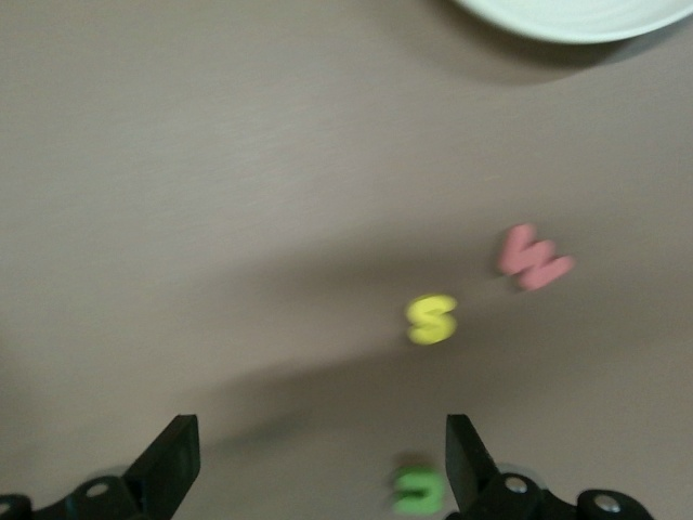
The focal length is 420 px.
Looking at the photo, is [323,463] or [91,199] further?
[323,463]

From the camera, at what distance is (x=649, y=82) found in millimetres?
214

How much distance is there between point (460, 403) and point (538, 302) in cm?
7.0

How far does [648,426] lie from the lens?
241 millimetres

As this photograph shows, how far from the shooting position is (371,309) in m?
0.22

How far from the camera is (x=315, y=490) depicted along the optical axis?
0.762 ft

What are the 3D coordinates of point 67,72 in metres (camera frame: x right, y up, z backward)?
(-0.133, 0.091, -0.197)

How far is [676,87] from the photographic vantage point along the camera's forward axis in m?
0.22

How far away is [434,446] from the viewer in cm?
23.4

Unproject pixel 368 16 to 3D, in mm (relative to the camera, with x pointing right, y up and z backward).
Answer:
(9, 120, -202)

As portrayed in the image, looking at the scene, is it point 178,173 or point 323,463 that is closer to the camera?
point 178,173

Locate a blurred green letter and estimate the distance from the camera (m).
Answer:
[416, 489], 0.233 m

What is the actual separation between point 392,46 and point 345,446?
21.0 centimetres

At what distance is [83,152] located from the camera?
0.662ft

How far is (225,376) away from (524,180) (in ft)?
0.61

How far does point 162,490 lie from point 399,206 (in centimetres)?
15.6

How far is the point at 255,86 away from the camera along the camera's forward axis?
20.3 centimetres
